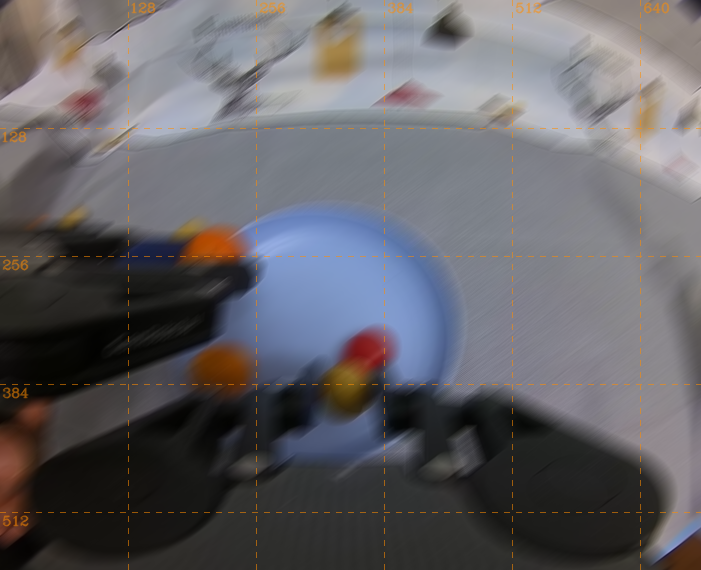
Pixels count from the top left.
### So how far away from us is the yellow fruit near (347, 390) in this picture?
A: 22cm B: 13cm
B

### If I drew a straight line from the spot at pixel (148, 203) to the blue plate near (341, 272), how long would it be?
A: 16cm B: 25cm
B

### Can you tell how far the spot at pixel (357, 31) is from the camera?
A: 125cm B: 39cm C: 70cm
B

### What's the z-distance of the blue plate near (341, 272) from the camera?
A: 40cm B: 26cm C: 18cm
B

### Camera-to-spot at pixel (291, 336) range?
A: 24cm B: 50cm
A

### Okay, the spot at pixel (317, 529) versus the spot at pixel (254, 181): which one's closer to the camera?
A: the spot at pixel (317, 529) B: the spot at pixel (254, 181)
A

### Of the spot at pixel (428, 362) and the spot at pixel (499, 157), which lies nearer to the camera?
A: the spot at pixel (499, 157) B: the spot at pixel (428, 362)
B

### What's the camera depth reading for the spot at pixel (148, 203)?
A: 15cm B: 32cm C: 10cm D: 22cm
B

